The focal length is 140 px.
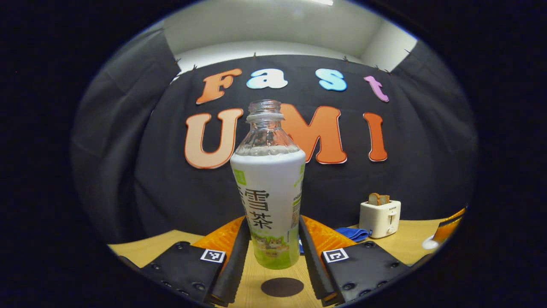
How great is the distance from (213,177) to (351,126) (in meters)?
0.687

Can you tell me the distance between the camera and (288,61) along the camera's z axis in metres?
0.760

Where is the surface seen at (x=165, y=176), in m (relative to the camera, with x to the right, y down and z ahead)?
(-0.516, 0.105, 0.501)

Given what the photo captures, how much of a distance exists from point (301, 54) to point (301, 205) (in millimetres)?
1203

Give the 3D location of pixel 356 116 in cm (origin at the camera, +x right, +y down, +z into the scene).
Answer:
(44.2, -24.0, 59.3)

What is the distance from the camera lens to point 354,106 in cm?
61.0

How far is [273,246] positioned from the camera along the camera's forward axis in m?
0.100

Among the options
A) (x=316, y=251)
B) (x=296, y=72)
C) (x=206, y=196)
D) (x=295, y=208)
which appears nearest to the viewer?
(x=316, y=251)

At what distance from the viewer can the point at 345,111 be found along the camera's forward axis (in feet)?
1.974

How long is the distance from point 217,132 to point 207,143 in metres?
0.072

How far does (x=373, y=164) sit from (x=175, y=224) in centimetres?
101.2

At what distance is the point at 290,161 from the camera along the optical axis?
8.0 cm

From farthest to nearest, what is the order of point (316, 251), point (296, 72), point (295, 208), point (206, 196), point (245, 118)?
point (296, 72), point (245, 118), point (206, 196), point (295, 208), point (316, 251)

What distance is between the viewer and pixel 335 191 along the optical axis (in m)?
0.522

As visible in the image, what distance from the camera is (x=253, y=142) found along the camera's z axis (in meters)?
0.086

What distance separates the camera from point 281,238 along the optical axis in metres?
0.098

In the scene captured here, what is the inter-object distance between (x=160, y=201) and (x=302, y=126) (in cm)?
79.1

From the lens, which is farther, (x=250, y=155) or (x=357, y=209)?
(x=357, y=209)

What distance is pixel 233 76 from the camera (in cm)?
70.4

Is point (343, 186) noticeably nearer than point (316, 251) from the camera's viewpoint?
No

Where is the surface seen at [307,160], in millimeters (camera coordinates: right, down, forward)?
(140, 16, 535)

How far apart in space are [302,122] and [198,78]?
84.8 cm

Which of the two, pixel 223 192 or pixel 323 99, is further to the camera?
pixel 323 99
